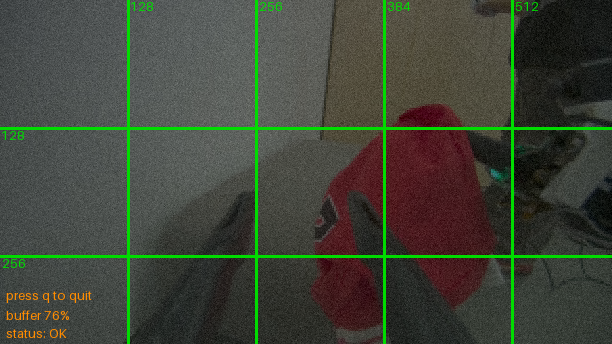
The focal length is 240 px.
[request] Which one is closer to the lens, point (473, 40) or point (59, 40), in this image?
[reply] Point (59, 40)
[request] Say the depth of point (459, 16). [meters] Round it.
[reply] ~1.3m
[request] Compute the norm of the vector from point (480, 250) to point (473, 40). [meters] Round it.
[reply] ~1.7m
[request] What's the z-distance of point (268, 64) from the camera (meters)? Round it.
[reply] ~0.9m
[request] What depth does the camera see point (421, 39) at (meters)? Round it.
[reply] ~1.4m
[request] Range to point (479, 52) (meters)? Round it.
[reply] ~1.4m
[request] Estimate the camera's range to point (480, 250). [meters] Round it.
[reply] ~0.2m
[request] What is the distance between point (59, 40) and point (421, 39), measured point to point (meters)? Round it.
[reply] ~1.7m
